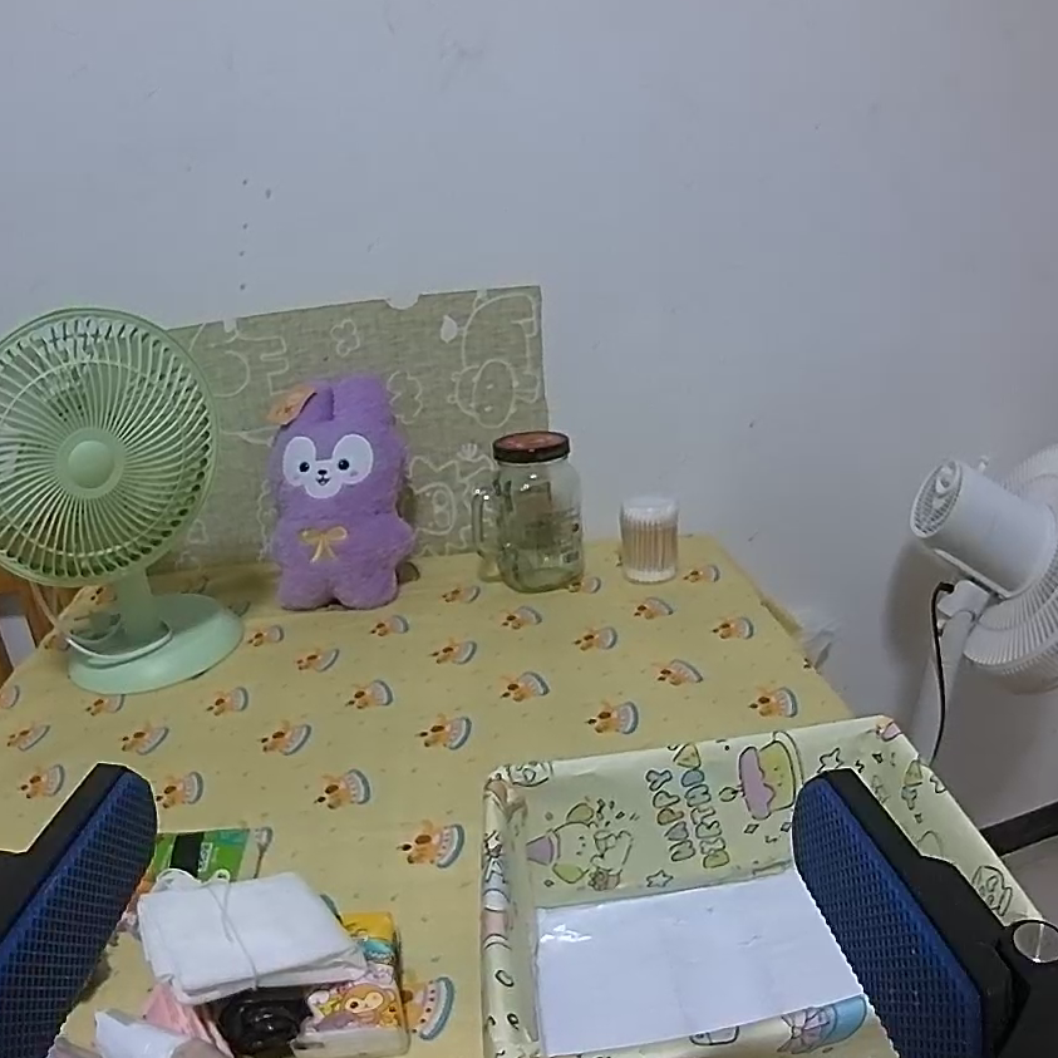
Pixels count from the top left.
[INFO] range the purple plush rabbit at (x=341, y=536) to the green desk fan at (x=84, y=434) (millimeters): 275
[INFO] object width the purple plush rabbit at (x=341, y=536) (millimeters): 122
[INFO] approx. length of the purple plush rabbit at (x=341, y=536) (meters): 0.224
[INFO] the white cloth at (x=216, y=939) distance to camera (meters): 0.289
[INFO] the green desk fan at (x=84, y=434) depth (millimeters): 508
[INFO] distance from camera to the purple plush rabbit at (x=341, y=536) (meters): 0.722
